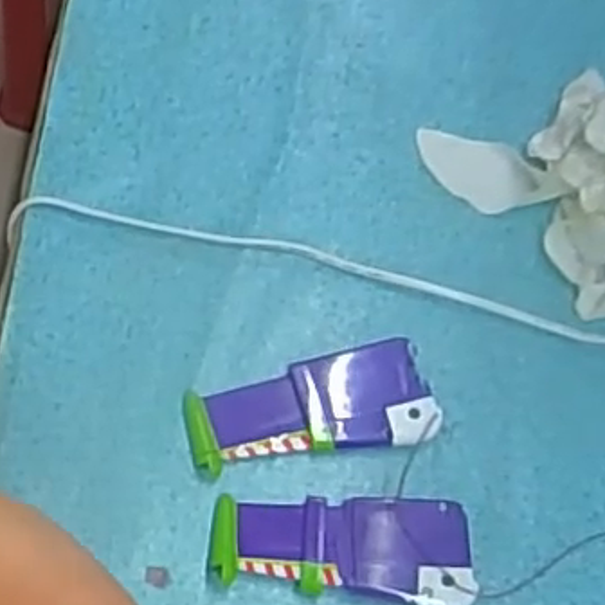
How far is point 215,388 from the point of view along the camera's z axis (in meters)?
0.526

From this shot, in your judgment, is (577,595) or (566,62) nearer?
(577,595)

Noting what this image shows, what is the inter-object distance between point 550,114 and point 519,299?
0.351 ft

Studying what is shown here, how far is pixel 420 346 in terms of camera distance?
54.5 cm

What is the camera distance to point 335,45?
607 mm

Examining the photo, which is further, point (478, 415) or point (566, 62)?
point (566, 62)

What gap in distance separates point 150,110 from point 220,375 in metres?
0.157

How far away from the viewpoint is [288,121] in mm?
586

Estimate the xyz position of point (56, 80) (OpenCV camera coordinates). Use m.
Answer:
(-0.138, -0.125, 0.583)

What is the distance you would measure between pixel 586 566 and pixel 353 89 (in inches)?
10.92

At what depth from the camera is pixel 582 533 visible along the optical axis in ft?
1.711

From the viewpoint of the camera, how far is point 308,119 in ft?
1.929

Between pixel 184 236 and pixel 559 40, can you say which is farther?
pixel 559 40

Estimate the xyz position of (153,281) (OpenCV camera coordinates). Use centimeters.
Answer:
(-7.7, -1.1, 54.5)

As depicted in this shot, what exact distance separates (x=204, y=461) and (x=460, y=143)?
0.736 ft

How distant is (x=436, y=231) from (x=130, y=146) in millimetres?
170

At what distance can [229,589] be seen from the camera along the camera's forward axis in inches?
19.34

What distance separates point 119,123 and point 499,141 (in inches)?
8.11

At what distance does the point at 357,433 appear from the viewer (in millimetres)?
517

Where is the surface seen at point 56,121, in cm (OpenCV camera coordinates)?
(-13.6, -10.0, 57.6)

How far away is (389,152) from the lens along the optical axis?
0.586m
